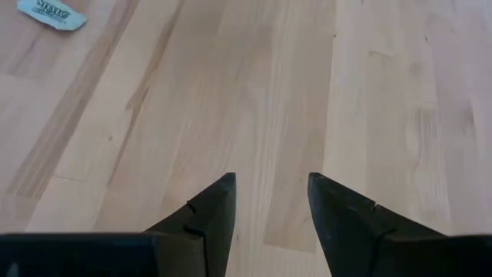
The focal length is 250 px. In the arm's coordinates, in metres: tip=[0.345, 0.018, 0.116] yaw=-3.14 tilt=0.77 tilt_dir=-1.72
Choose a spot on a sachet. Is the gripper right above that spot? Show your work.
Sachet: at (51, 14)
Spot straight below the gripper: (239, 214)
Gap right in the image ≈ -0.199 m
Gap up in the image ≈ 0.189 m
Image right, in the arm's axes = (cos(yaw), sin(yaw)) = (cos(-3.14), sin(-3.14)) = (-1.000, -0.002)
Image up, in the arm's axes = (-sin(yaw), cos(yaw)) = (0.002, -1.000)
Move = gap right * image right + gap up * image up = -0.199 * (-1.000, -0.002) + 0.189 * (0.002, -1.000) = (0.199, -0.189) m
New position = tip + move = (0.345, 0.018) + (0.199, -0.189) = (0.544, -0.171) m
Distance to move = sqrt(0.199^2 + (-0.189)^2) = 0.274 m
Lined up (within 0.02 m)? 0.274 >= 0.02, so no
